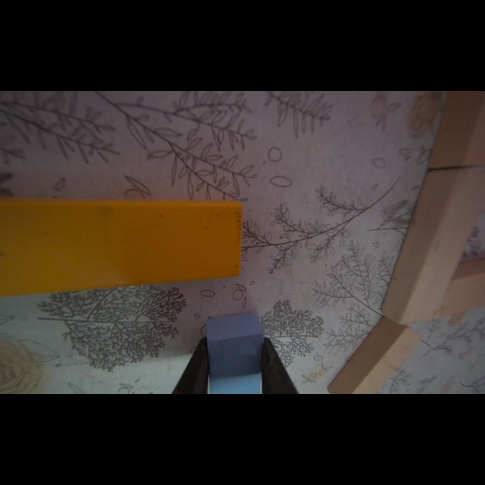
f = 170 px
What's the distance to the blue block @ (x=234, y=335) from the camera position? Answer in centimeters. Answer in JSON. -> {"answer_cm": 8.0}
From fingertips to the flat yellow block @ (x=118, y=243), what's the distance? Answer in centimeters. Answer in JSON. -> {"answer_cm": 7.6}
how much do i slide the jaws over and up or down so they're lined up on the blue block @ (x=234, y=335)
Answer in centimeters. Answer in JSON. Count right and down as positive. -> {"right_cm": -0.1, "down_cm": -1.7}
